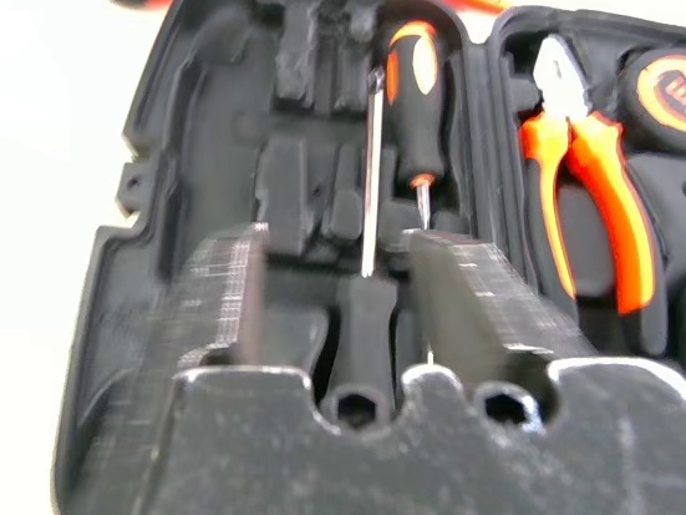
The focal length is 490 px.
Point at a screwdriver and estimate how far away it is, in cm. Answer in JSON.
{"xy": [412, 61], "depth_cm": 21.8}
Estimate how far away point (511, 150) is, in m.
0.199
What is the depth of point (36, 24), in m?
0.246
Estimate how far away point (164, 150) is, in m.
0.187
